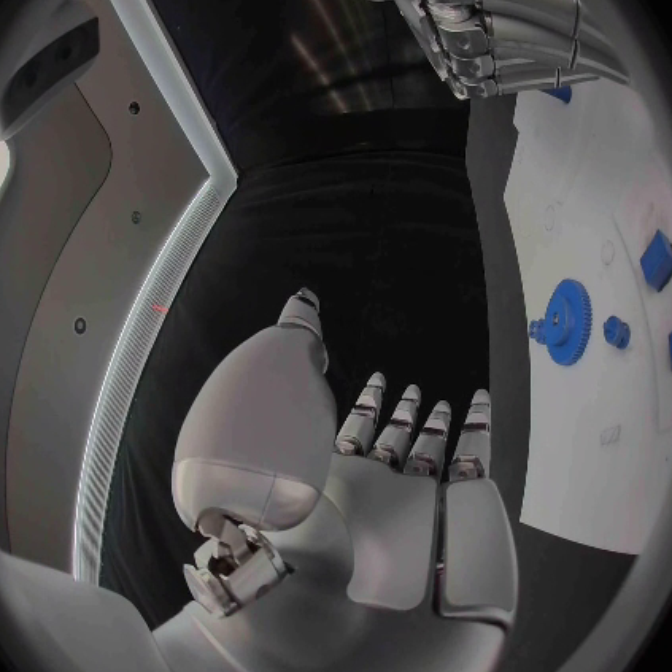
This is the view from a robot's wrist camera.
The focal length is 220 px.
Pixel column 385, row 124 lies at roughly 797 millimetres from the camera.
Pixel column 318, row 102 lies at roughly 786 millimetres from the camera.
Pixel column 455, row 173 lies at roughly 752 millimetres from the camera.
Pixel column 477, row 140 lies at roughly 347 millimetres from the camera.
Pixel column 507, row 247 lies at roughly 265 millimetres from the camera.
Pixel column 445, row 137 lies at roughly 739 millimetres from the camera.
